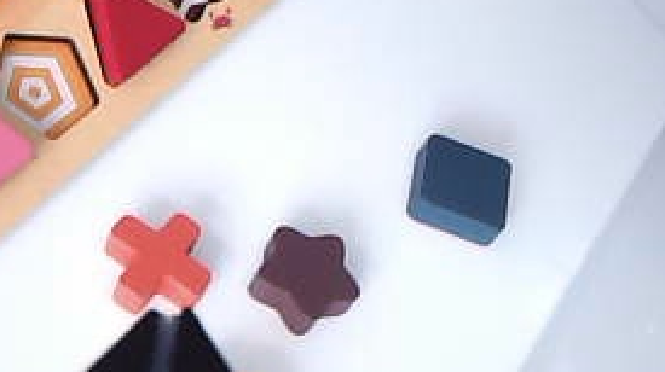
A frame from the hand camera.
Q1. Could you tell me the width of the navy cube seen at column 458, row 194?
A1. 1.4 inches

